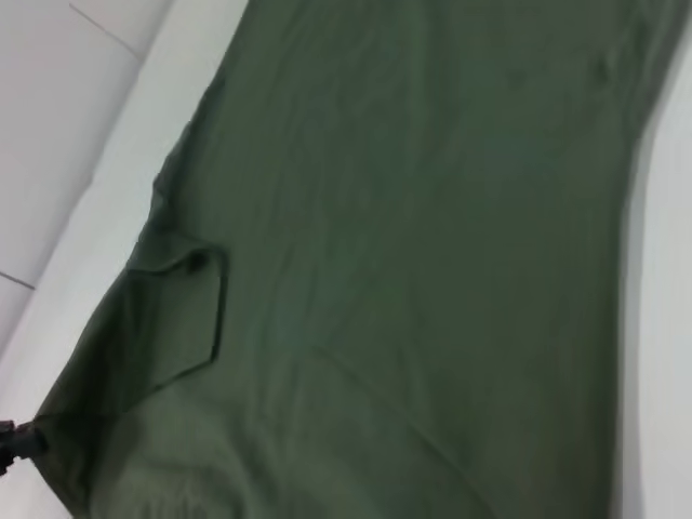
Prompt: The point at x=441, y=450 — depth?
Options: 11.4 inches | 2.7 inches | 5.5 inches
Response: 11.4 inches

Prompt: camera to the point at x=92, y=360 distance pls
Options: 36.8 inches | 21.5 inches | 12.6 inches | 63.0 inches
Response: 21.5 inches

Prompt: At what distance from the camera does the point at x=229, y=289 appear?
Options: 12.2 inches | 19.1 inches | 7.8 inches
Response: 19.1 inches

